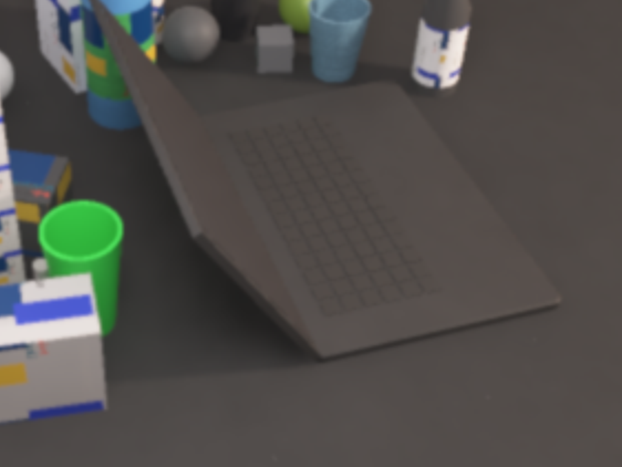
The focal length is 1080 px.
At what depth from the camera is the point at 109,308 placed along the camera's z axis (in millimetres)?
943

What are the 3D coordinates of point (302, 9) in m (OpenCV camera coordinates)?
(-0.009, -0.260, 1.272)

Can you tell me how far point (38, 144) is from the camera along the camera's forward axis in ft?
3.74

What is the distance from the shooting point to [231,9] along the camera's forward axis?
4.137 feet

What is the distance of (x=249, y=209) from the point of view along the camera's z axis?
42.46 inches

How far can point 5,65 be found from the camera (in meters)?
1.15

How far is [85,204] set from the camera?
0.92 metres

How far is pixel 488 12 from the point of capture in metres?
1.37

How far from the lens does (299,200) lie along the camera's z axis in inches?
42.98

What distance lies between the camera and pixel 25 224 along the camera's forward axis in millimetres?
994
